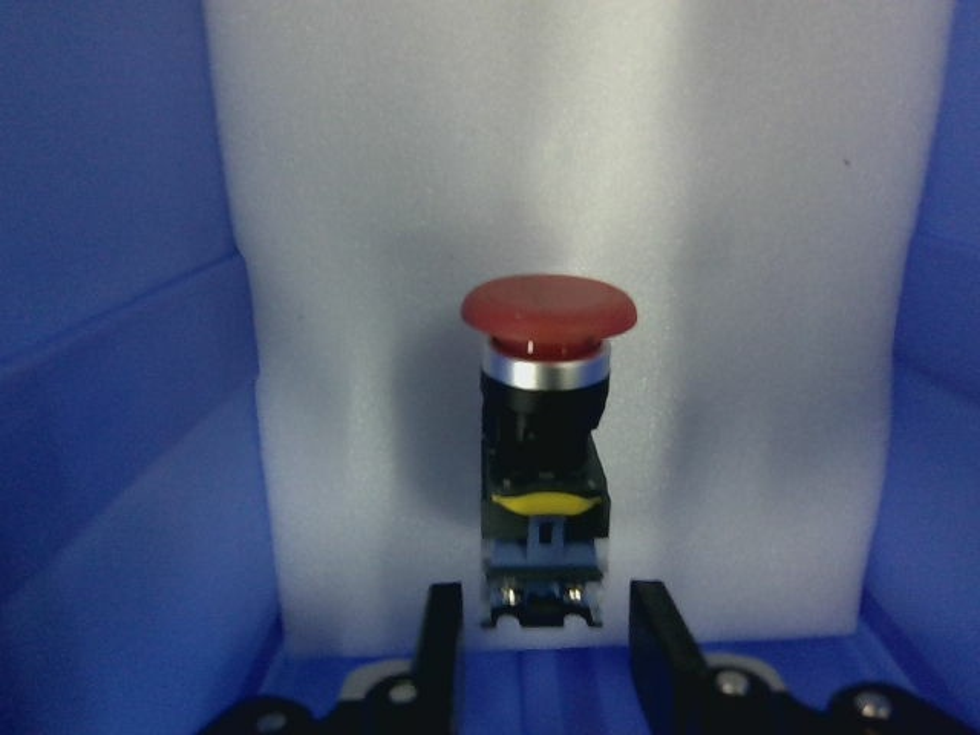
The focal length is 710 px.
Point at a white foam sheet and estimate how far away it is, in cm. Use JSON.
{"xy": [715, 160], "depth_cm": 17.4}
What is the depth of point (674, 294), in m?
0.18
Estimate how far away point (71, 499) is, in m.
0.11
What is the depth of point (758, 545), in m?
0.20
